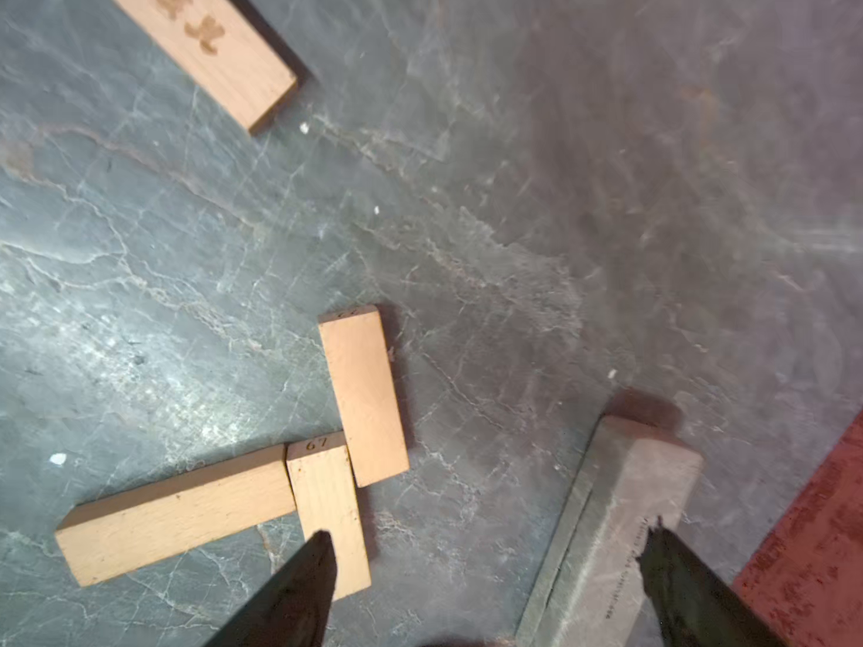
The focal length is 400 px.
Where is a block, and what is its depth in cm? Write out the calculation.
Position in the image: (120, 533)
Edge pixels: (166, 479), (188, 549)
Size in the image = √((188 - 166)² + (549 - 479)²) = 73 px
Physical size ≈ 2.7 cm
Distance = focal length × physical size / size in the image = 400 × 2.7 / 73 = 14.8 cm
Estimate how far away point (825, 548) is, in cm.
37.3
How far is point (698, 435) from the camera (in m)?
0.299
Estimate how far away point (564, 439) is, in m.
0.245
